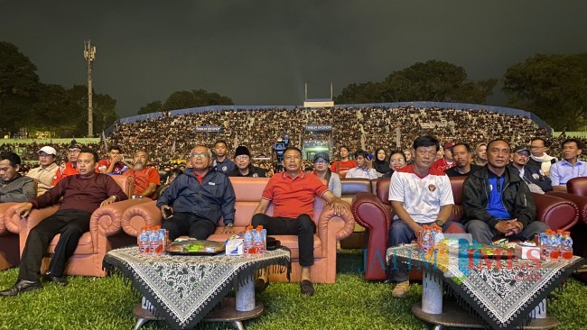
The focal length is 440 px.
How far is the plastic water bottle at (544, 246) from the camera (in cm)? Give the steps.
Endpoints: (543, 232), (545, 260)
Actual size ≈ 19.2 cm
Size in the image = √((545 − 543)² + (260 − 232)²) = 28 px
Depth = focal length × actual size ÷ size in the image = 440 × 19.2 ÷ 28 = 301.7 cm
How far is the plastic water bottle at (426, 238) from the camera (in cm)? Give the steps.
Endpoints: (425, 225), (425, 252)
Actual size ≈ 19.8 cm
Size in the image = 252 − 225 = 27 px
Depth = focal length × actual size ÷ size in the image = 440 × 19.8 ÷ 27 = 322.7 cm
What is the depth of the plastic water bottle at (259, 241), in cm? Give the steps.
Endpoints: (259, 225), (261, 253)
Actual size ≈ 20.5 cm
Size in the image = √((261 − 259)² + (253 − 225)²) = 28 px
Depth = focal length × actual size ÷ size in the image = 440 × 20.5 ÷ 28 = 322.1 cm
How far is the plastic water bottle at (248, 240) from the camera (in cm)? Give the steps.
Endpoints: (248, 225), (248, 254)
Actual size ≈ 20.6 cm
Size in the image = 254 − 225 = 29 px
Depth = focal length × actual size ÷ size in the image = 440 × 20.6 ÷ 29 = 312.6 cm
